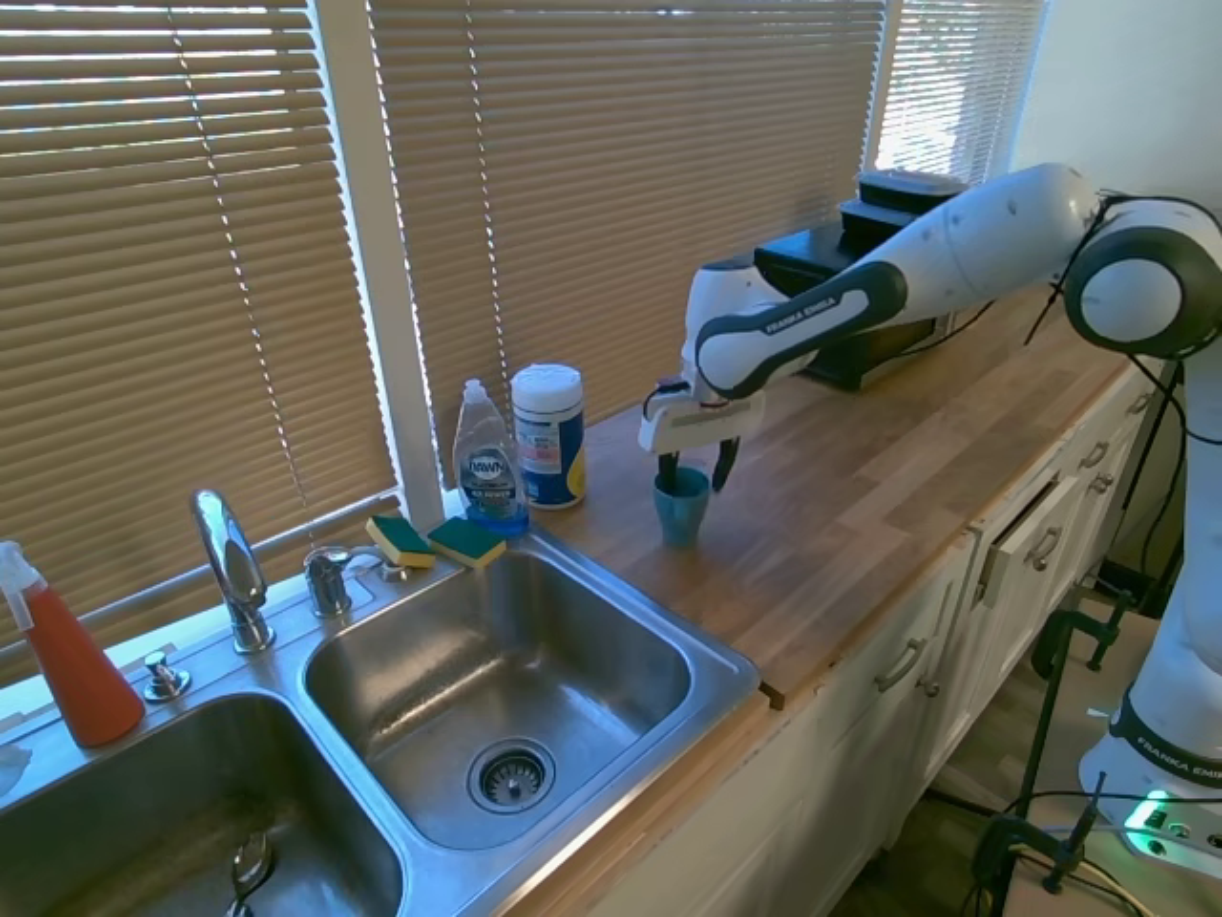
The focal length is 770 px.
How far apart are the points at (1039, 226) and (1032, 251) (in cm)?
2.3
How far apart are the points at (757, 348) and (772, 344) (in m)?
0.018
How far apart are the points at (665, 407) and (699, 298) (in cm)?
14.7
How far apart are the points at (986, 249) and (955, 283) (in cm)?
4.2
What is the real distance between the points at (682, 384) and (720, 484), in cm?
19.4
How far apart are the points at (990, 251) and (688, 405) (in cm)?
42.1
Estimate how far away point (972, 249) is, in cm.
72.5
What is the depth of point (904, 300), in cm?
76.5
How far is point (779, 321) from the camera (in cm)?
82.6
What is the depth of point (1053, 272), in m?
0.723
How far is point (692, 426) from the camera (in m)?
1.054
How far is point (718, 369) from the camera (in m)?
0.877
